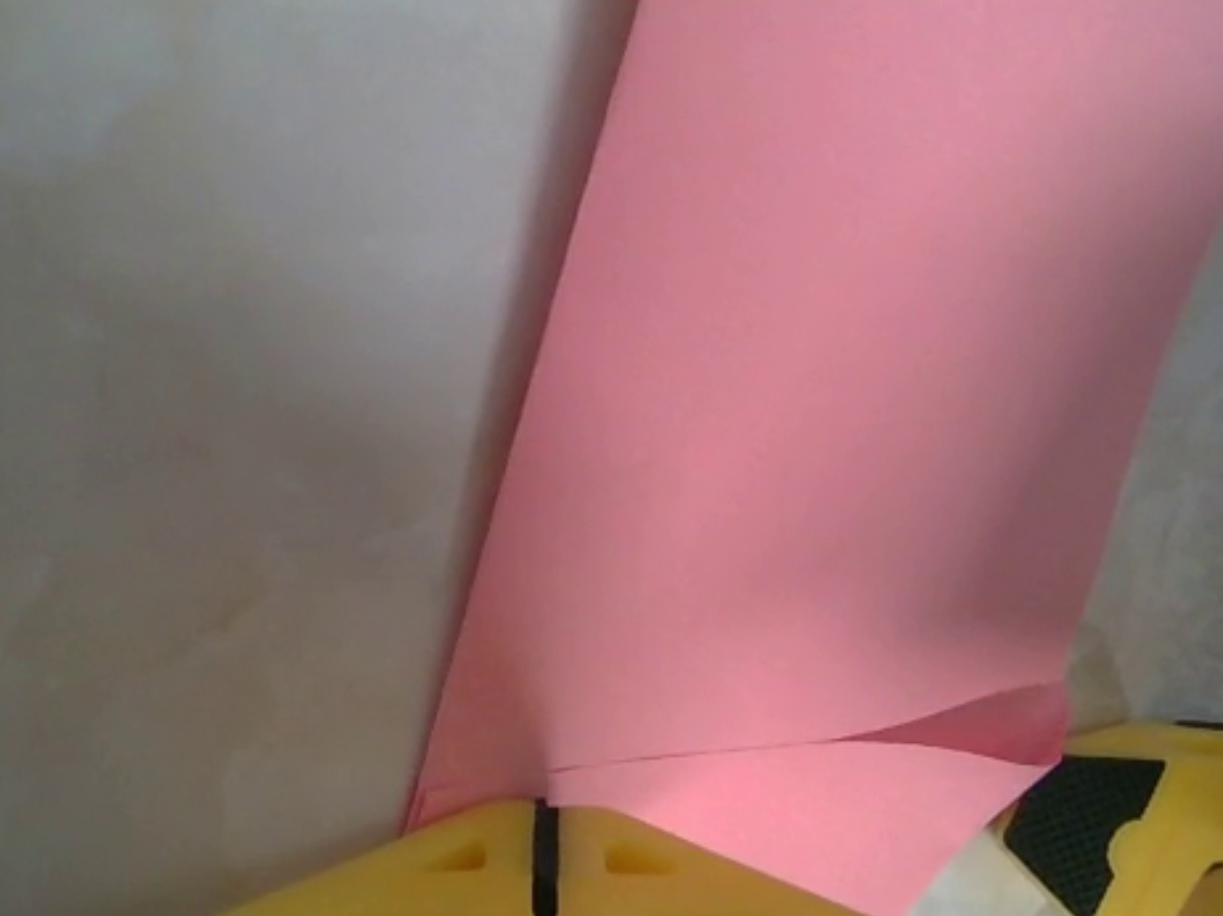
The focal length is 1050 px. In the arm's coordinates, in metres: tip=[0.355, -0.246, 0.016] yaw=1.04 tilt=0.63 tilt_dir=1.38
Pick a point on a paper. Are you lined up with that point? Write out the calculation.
Paper: at (946, 83)
Where the gripper would land, going straight down: (534, 846)
Error right in the image ~ 0.046 m
Error up in the image ~ 0.069 m
Image right, in the arm's axes = (cos(yaw), sin(yaw)) = (cos(1.04), sin(1.04)) = (0.506, 0.862)
Image up, in the arm's axes = (-sin(yaw), cos(yaw)) = (-0.862, 0.506)
Move = error right * image right + error up * image up = 0.046 * (0.506, 0.862) + 0.069 * (-0.862, 0.506) = (-0.036, 0.075) m
Goal = tip + move = (0.355, -0.246) + (-0.036, 0.075) = (0.319, -0.171) m
Length of the move = sqrt((-0.036)**2 + 0.075**2) = 0.083 m
Lined up (within 0.02 m)? 0.083 >= 0.02, so no
